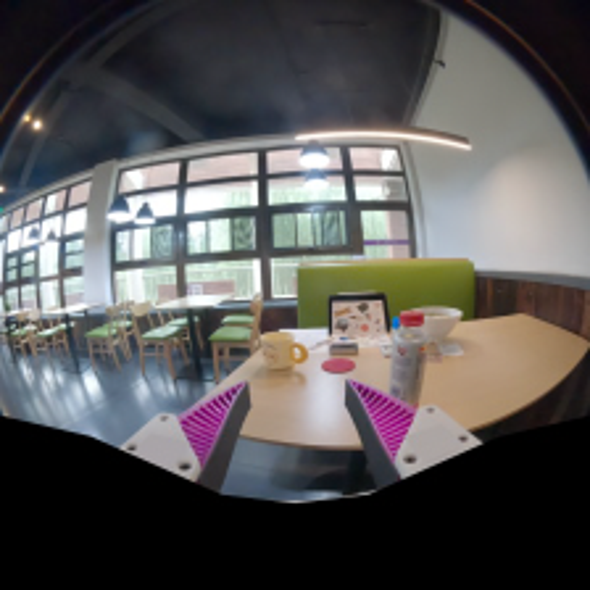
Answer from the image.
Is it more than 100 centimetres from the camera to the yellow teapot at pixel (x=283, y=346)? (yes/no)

no

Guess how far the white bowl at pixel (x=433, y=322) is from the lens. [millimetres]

about 611 millimetres

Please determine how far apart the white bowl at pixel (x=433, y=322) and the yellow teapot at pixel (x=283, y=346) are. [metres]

about 0.456 metres

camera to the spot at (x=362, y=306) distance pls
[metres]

about 0.907 metres

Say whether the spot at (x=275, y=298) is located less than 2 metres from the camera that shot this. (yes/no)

no

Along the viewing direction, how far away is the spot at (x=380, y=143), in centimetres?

about 286.9 centimetres

